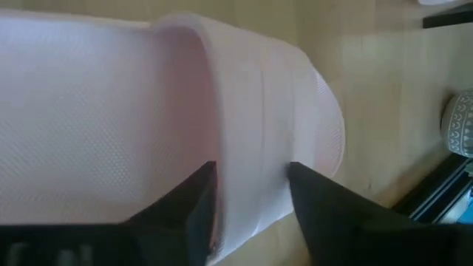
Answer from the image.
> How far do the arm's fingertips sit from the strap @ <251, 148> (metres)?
0.021 m
